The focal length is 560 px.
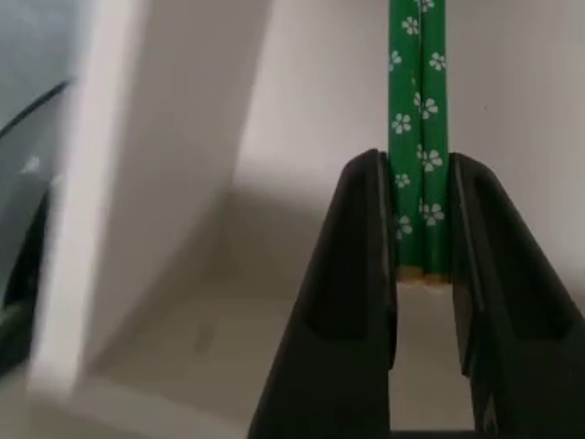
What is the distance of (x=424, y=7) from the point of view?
147 millimetres

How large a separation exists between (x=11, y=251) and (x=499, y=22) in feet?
1.691

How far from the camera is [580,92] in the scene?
0.914 feet

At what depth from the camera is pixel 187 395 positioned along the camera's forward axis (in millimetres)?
252

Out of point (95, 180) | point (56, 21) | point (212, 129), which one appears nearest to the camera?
point (95, 180)

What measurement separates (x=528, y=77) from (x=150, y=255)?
0.700ft

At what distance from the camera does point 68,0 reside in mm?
757

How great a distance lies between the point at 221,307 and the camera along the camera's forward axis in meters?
0.321

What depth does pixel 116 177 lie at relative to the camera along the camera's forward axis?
0.219m

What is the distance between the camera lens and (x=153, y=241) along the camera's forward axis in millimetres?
269

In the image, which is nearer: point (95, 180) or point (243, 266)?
point (95, 180)

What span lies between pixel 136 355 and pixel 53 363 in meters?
0.037

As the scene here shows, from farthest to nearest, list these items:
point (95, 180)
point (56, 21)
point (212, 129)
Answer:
point (56, 21) → point (212, 129) → point (95, 180)

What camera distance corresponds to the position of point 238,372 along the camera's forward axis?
27.3 centimetres

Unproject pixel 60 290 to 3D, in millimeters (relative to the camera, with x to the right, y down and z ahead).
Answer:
(-87, 27, 231)

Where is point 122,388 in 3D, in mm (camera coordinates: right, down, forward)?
(-69, 70, 249)

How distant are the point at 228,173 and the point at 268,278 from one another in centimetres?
6.6

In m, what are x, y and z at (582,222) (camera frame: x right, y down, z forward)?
(0.160, 0.003, 0.289)

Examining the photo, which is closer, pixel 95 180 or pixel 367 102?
pixel 95 180

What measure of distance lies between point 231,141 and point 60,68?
22.27 inches

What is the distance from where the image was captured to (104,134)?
0.676 ft

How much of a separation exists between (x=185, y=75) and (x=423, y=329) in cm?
17.0
